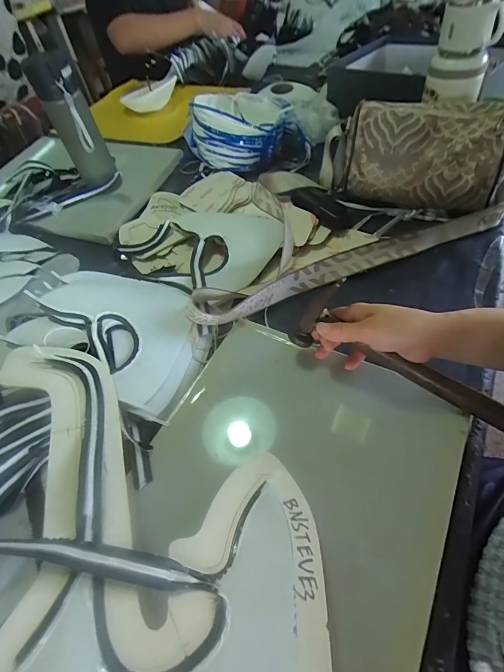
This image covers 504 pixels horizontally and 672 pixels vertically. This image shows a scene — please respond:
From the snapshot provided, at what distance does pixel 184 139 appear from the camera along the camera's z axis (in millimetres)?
740

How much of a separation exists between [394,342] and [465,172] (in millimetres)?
349

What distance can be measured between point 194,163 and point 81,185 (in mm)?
236

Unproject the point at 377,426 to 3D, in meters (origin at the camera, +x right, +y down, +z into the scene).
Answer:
(0.131, 0.094, 0.368)

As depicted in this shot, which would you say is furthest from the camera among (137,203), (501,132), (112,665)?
(137,203)

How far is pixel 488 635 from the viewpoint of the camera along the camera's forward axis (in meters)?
0.315

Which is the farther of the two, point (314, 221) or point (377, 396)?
point (314, 221)

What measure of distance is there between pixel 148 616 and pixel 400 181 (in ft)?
2.011

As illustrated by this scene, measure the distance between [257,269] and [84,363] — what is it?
275 millimetres

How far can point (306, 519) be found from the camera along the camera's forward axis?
0.295m

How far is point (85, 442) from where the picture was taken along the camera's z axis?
1.096 ft

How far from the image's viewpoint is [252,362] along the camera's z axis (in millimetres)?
431

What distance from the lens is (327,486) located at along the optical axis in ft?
1.135

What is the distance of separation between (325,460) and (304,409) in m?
0.057

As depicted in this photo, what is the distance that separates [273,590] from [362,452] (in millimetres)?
156

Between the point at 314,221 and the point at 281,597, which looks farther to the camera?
the point at 314,221

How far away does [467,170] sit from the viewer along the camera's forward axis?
1.677 ft

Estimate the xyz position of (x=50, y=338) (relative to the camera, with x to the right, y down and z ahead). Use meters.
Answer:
(-0.250, 0.003, 0.435)

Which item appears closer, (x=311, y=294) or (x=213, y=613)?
(x=213, y=613)

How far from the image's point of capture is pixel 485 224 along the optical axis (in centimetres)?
53.3

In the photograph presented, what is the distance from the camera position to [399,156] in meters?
0.537

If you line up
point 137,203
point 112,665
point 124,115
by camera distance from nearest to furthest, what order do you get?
1. point 112,665
2. point 137,203
3. point 124,115

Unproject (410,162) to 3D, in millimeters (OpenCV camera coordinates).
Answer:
(243, -265, 536)
